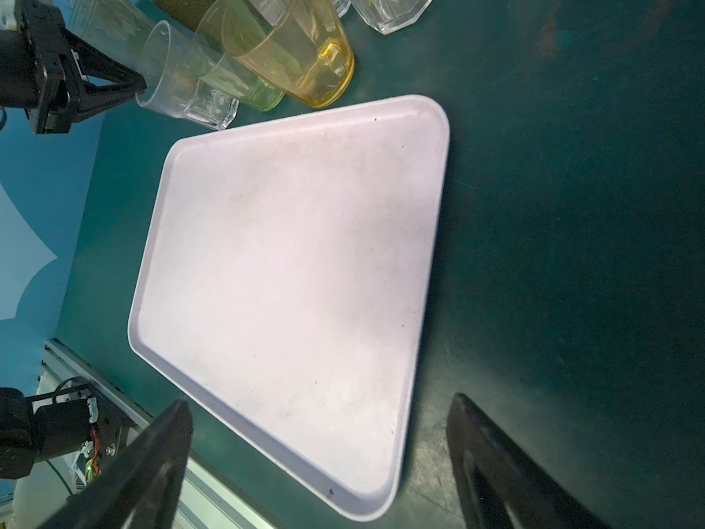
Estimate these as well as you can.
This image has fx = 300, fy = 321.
The sideways correction needed to align the end effector with the tray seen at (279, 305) is 2.7 centimeters to the left.
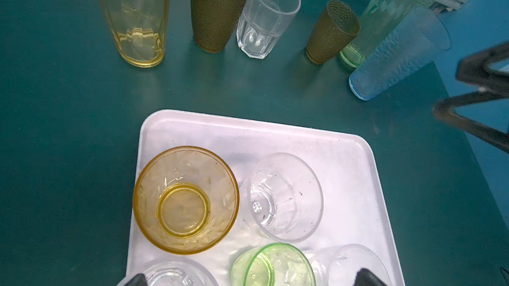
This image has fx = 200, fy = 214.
The sideways correction needed to align the end effector with the tray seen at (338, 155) is 15.8 centimeters to the right.
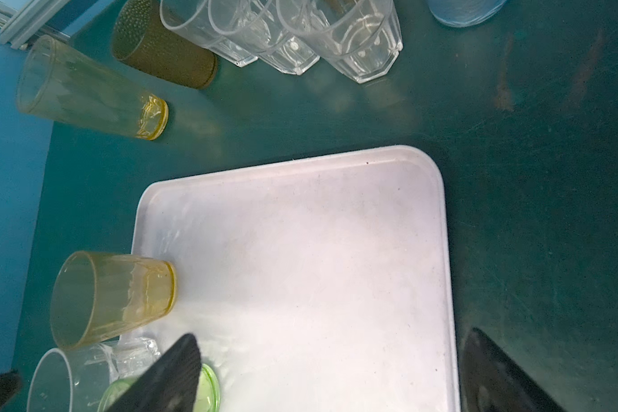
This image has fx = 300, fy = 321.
The sideways correction needed to align the end effector with the tray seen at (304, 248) is 1.5 centimeters to the left.
